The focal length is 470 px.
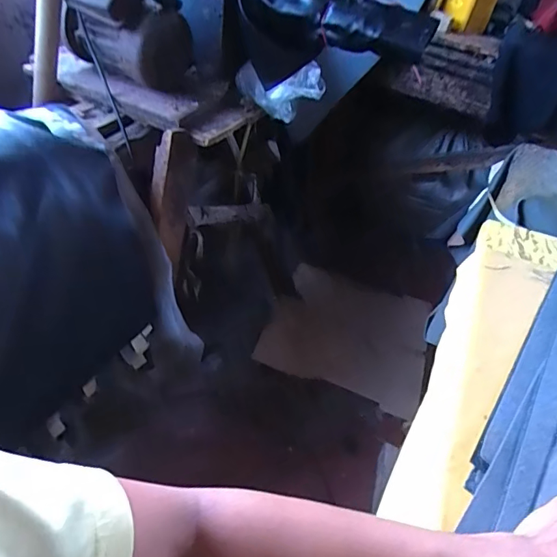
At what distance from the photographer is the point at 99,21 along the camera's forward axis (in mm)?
850

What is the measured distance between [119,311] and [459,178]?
122.4cm

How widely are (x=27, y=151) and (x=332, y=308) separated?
1.001 m

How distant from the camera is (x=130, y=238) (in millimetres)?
914

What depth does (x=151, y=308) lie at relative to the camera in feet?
3.262

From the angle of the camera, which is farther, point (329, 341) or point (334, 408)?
point (329, 341)

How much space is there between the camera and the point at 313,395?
1.240 meters

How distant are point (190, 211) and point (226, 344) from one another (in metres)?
0.530

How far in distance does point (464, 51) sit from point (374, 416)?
1063 mm

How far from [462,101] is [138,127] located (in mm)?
1003

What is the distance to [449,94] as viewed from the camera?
1420 mm

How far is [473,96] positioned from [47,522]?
1537 millimetres

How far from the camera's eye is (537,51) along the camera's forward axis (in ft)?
4.149

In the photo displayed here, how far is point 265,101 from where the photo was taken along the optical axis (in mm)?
1008

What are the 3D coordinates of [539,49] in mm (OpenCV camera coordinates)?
(708, -623, 1265)

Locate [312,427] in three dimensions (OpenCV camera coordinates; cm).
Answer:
(8.8, 38.2, 119.5)

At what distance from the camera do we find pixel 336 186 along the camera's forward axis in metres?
1.730

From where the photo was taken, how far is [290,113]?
1107 mm

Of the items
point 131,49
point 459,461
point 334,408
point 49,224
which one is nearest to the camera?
point 459,461

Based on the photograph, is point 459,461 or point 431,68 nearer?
point 459,461

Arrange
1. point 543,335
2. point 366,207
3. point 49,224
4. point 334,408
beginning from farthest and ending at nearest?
1. point 366,207
2. point 334,408
3. point 49,224
4. point 543,335

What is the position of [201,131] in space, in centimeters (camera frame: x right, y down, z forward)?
(-15.0, -28.7, 90.6)

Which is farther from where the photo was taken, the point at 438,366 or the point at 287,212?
the point at 287,212
